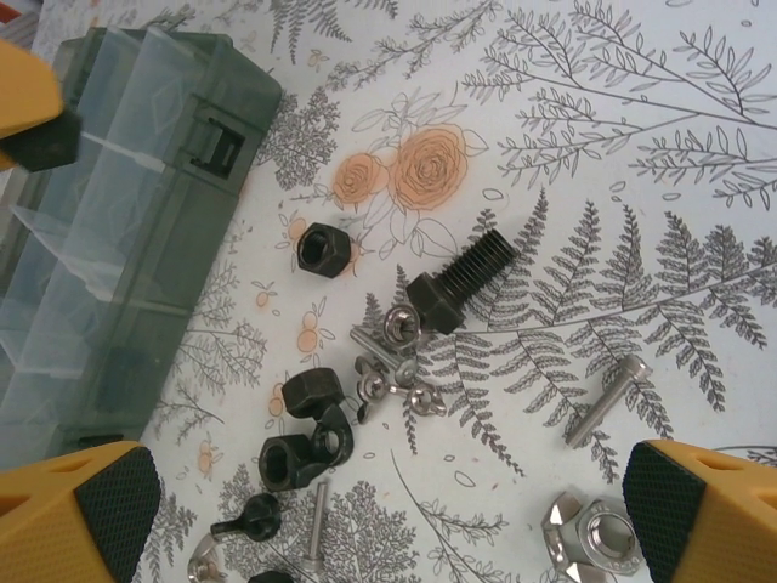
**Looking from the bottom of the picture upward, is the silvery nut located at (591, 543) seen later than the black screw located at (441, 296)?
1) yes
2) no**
2

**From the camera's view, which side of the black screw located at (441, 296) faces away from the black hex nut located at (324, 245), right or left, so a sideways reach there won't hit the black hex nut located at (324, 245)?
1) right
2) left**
1

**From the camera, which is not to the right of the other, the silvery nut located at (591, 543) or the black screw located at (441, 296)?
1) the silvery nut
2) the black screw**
2

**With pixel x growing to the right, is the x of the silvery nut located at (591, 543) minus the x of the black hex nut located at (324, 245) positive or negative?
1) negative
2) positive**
2

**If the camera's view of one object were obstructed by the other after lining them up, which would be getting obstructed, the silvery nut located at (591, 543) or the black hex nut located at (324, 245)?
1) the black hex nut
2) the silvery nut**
1

